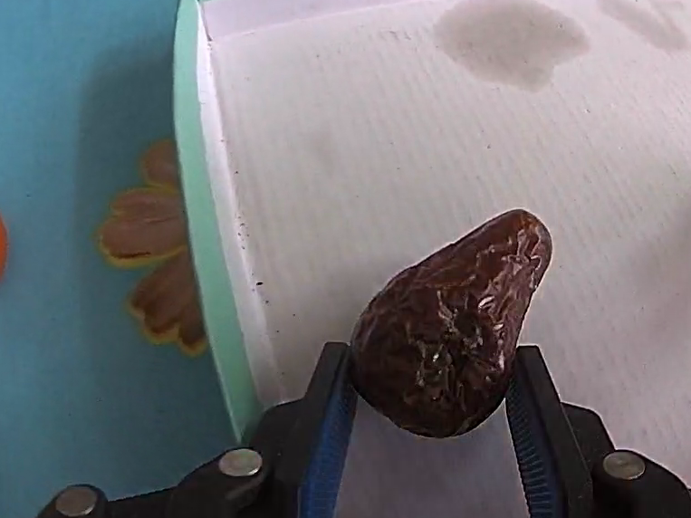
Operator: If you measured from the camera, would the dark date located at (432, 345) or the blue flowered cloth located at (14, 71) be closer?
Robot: Closer: the dark date
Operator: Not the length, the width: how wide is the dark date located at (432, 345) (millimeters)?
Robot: I'd estimate 30 mm.
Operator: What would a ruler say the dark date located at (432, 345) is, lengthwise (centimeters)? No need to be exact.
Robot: Looks like 5 cm.
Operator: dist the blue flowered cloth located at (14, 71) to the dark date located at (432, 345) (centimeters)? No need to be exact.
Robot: approx 19 cm
